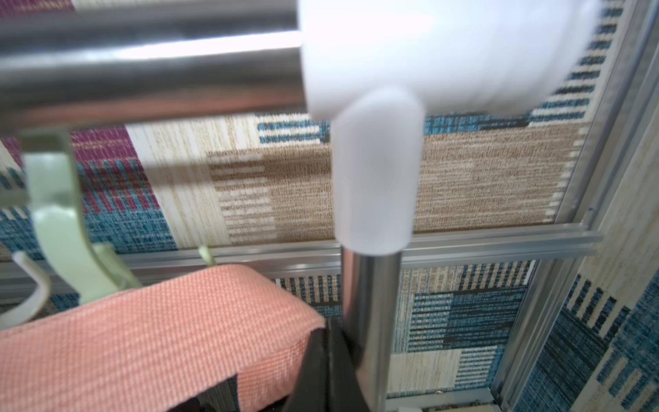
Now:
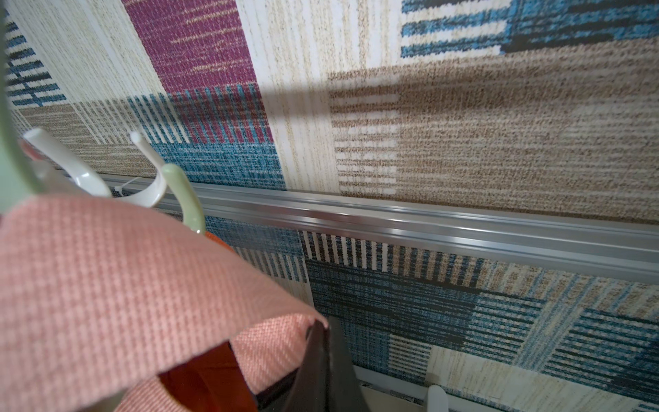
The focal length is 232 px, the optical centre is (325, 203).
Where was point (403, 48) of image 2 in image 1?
[261, 138]
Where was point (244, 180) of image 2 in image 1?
[127, 246]
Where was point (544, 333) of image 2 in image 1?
[400, 321]
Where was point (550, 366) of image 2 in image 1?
[410, 344]
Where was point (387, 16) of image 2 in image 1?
[246, 117]
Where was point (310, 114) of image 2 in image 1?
[194, 182]
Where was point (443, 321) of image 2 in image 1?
hidden
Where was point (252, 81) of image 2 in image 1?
[133, 157]
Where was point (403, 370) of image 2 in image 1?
hidden
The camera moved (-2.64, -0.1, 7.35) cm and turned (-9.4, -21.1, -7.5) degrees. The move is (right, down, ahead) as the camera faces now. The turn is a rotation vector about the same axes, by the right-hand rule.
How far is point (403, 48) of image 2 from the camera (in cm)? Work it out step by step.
Match in image 1: (261, 138)
Lens distortion: small, but non-square pixels can throw off triangulation
Estimated depth ≈ 18.8 cm
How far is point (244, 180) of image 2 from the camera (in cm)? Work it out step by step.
Match in image 1: (127, 246)
Lens distortion: small
With the camera's turn undone = (127, 246) rotated by (9.4, 21.1, 7.5) degrees = (243, 187)
Shift in y = 187 - 180 = 7 px, too small to triangulate
Estimated depth ≈ 33.4 cm
